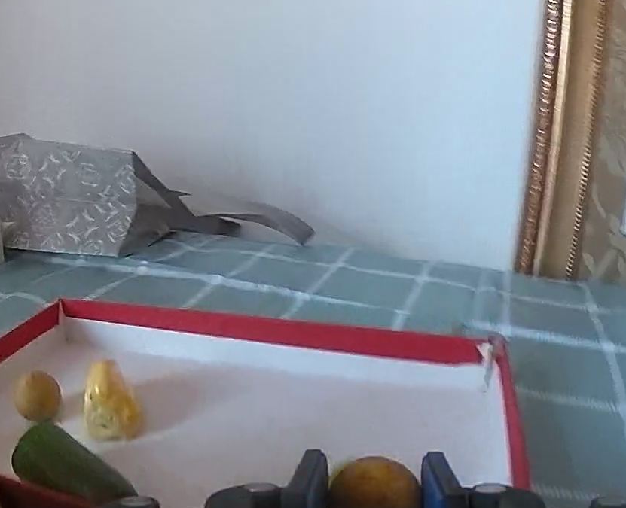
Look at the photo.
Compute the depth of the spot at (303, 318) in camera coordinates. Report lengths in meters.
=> approx. 0.470 m
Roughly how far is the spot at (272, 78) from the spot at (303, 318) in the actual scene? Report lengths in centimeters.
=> approx. 48.1 cm
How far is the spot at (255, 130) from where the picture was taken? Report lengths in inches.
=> approx. 33.5 in
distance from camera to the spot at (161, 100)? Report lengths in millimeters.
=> approx. 888 mm
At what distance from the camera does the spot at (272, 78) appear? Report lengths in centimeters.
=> approx. 82.4 cm
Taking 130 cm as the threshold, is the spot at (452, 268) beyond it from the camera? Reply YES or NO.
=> NO
